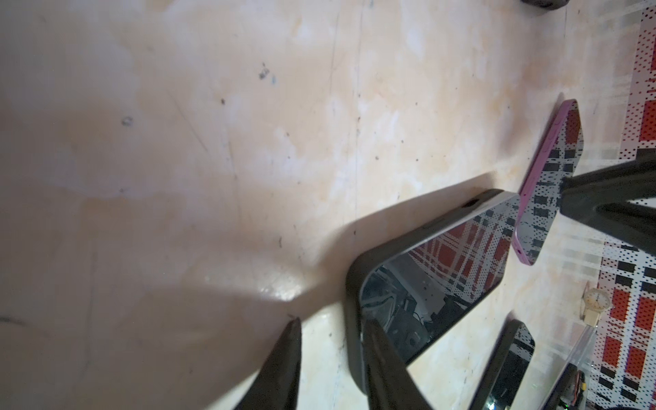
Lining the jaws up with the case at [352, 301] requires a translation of 1.0 centimeters right and 0.3 centimeters up.
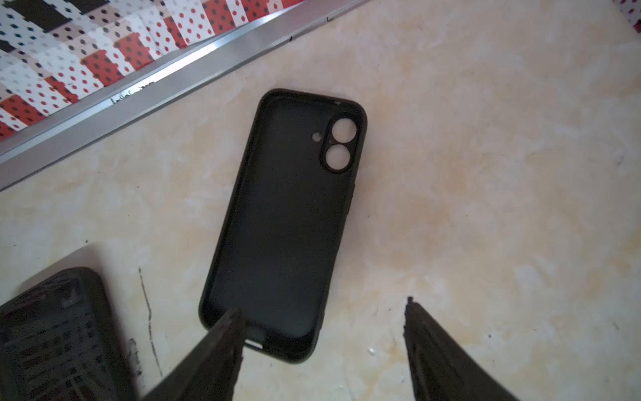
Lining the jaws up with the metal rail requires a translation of 15.2 centimeters left and 7.5 centimeters up.
